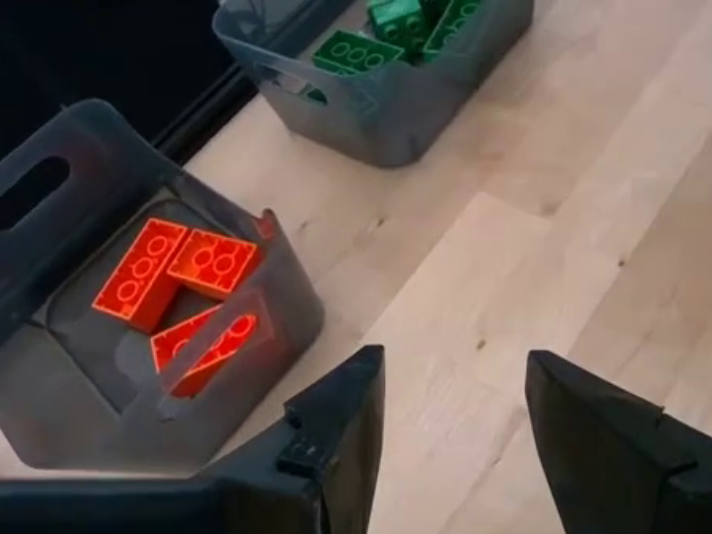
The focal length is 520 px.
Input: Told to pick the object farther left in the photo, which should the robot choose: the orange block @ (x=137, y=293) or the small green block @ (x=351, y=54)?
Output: the orange block
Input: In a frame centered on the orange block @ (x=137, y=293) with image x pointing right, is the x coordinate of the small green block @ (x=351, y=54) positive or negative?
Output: positive
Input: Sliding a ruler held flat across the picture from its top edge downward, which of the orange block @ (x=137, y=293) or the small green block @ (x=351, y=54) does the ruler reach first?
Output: the small green block
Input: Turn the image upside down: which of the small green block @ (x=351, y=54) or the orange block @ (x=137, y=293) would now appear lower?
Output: the small green block
